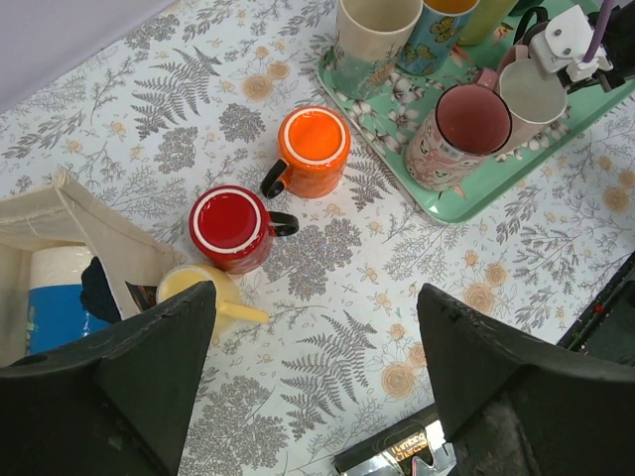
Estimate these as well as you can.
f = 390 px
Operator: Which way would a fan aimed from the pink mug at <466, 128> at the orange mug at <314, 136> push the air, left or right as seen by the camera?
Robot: left
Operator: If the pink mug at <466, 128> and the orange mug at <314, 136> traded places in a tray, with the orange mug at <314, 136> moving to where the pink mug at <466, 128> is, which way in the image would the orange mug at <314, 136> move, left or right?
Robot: right
